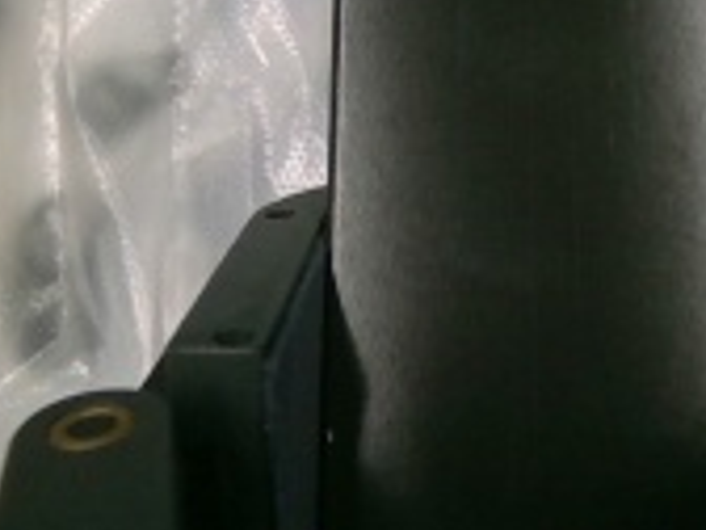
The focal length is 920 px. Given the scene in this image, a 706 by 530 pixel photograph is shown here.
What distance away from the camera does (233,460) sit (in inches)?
2.86

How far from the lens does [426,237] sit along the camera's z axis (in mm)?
88

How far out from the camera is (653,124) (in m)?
0.087

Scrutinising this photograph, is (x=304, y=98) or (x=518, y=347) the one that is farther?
(x=304, y=98)

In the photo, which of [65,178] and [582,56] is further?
[65,178]

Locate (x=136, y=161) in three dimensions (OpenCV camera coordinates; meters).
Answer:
(-0.036, -0.018, 0.159)

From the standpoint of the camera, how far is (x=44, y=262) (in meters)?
0.154

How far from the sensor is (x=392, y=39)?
9.2 cm

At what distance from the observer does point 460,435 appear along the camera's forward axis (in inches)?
3.30

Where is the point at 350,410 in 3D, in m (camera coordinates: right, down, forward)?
(0.000, 0.013, 0.086)

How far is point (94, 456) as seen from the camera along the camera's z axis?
6.6cm

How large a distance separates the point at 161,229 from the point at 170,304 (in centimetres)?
1.3

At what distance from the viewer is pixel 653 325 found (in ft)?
0.273

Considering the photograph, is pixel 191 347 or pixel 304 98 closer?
pixel 191 347

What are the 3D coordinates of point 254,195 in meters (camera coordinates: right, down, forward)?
(-0.016, -0.012, 0.159)

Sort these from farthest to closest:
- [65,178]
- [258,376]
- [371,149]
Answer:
[65,178]
[371,149]
[258,376]

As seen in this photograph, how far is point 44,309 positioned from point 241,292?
85 millimetres

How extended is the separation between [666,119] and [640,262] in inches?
0.58

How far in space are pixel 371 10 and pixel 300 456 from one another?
0.044 m

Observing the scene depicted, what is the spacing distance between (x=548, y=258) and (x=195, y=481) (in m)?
0.037

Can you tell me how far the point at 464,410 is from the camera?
8.4 centimetres

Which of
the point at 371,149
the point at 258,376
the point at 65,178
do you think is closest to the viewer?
the point at 258,376
